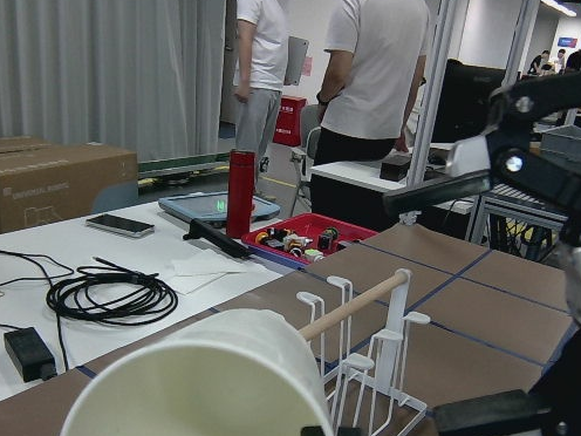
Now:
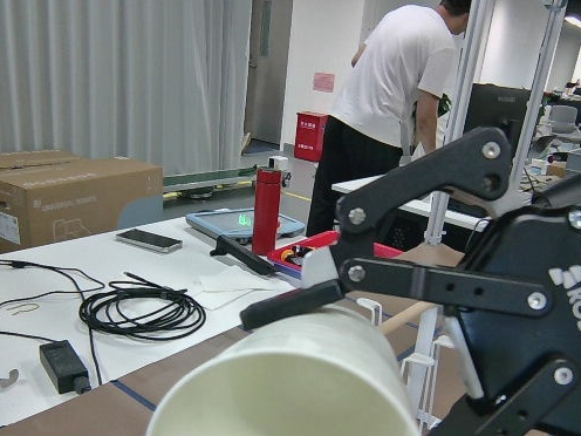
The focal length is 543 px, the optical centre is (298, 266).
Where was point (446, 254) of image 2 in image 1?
[421, 234]
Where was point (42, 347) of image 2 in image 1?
[7, 335]
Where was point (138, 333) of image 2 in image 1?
[108, 319]
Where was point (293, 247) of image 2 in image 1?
[268, 230]
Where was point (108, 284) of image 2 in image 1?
[76, 269]
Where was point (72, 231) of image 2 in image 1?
[43, 219]
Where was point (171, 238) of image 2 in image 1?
[143, 223]
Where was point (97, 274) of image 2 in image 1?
[66, 260]
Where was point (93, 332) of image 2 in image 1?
[60, 318]
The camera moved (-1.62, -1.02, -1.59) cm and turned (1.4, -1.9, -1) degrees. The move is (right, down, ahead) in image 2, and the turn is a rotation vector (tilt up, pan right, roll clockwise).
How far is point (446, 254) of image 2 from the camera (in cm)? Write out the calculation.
Match in image 1: (421, 234)
Lens distortion: small
Corrected for the turn = (421, 234) rotated by (-1.4, 1.9, 1) degrees = (440, 249)
Parallax in x = 440 - 446 = -6 px, too small to triangulate
Depth by eye ≈ 133.1 cm
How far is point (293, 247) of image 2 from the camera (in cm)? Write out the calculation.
Match in image 1: (268, 230)
Lens distortion: small
Corrected for the turn = (268, 230) rotated by (-1.4, 1.9, 1) degrees = (287, 243)
Parallax in x = 287 - 293 = -6 px, too small to triangulate
Depth by eye ≈ 138.3 cm
